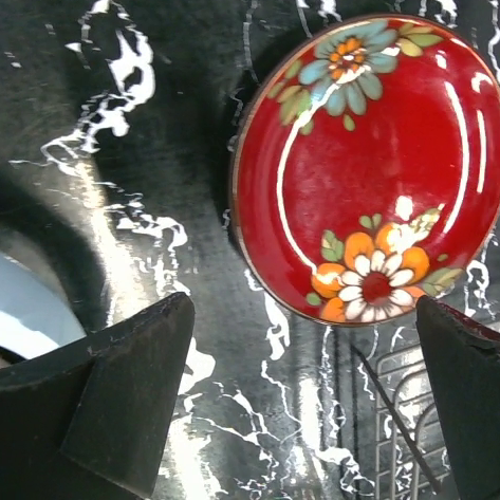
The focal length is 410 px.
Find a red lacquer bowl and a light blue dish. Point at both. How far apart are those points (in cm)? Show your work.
Red lacquer bowl: at (369, 167), depth ≈ 21.6 cm
Light blue dish: at (15, 310), depth ≈ 13.6 cm
Offset in the image plane ≈ 14.4 cm
Depth offset = 21.6 - 13.6 = 8.0 cm
Total distance = sqrt(offset in the image plane^2 + depth offset^2) = sqrt(14.4^2 + 8.0^2) = 16.5 cm
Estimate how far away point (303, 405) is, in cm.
27.1
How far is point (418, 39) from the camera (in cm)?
18.9
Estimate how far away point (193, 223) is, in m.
0.203
